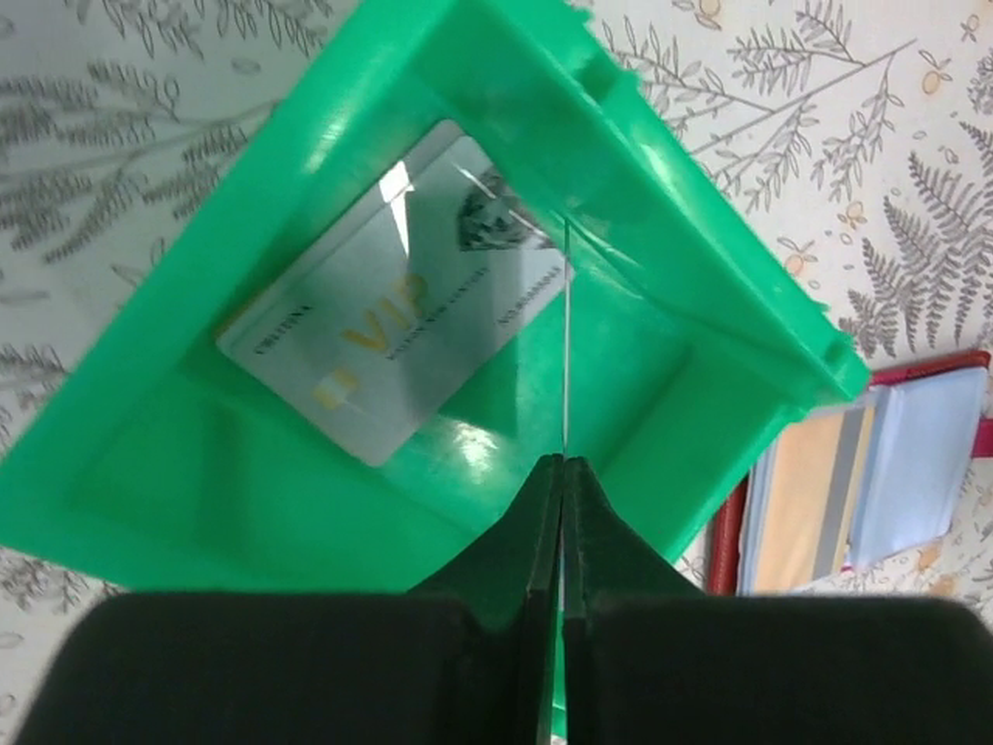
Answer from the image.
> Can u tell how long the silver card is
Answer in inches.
3.3 in.
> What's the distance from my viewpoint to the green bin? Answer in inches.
5.6 in.
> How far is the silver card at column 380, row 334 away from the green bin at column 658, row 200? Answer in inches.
3.5 in.
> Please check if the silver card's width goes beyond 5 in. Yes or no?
No.
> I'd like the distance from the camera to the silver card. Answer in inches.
7.3 in.
